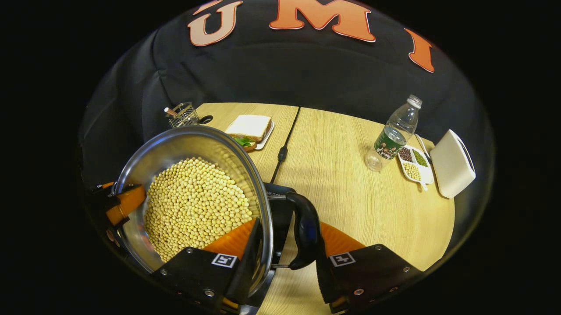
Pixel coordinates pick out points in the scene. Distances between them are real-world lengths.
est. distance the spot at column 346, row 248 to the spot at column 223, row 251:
3.8 inches
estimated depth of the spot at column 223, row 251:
2.9 inches
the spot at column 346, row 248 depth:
2.9 inches
